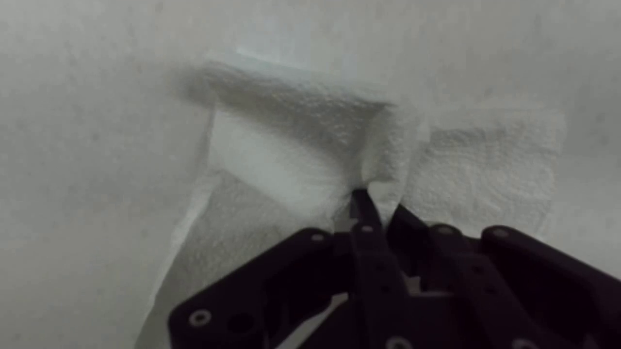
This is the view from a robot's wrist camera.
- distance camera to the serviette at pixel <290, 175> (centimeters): 16.6
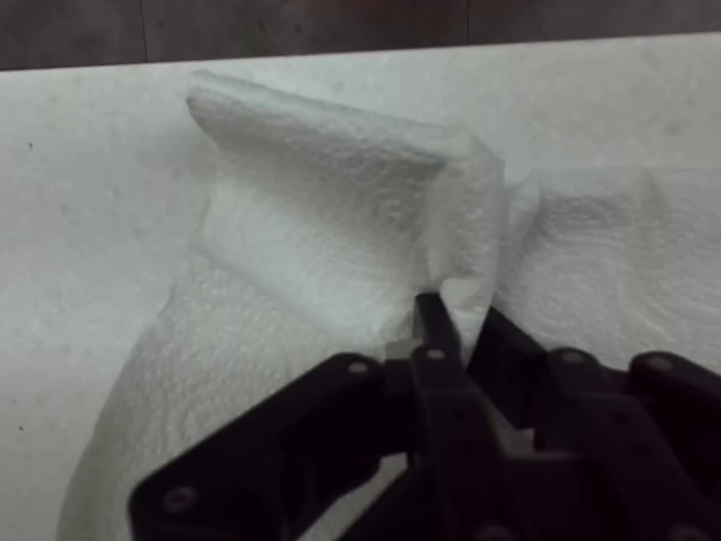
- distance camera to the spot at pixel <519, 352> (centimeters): 13.0
